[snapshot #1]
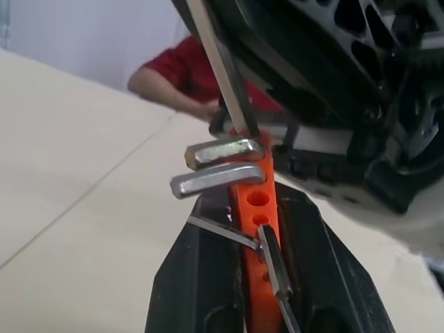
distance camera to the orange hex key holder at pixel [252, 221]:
7.1 cm
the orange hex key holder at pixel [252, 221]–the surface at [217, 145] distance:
1.7 cm
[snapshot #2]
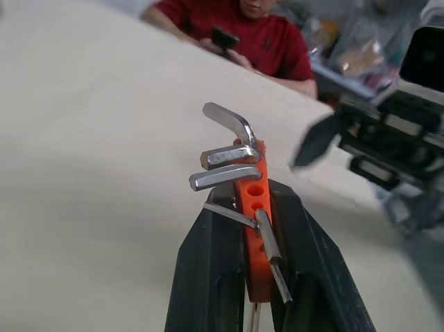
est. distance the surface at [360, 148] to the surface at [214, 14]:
87.3 cm
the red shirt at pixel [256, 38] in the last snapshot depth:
93.1 cm
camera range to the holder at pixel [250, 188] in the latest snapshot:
7.8 cm
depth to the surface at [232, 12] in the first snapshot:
6.8 cm
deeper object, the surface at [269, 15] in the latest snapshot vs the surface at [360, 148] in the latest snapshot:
the surface at [269, 15] in the latest snapshot
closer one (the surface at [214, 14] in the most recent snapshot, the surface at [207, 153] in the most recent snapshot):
the surface at [207, 153] in the most recent snapshot
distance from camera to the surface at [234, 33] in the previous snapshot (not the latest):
7.2 cm
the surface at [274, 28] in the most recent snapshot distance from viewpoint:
94.7 cm
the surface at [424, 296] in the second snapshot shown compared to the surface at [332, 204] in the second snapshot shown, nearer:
the surface at [424, 296] in the second snapshot shown
